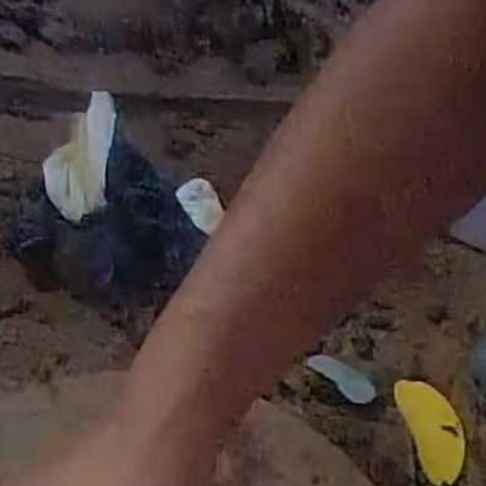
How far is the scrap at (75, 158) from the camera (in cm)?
73.7
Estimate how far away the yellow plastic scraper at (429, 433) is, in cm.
65.3
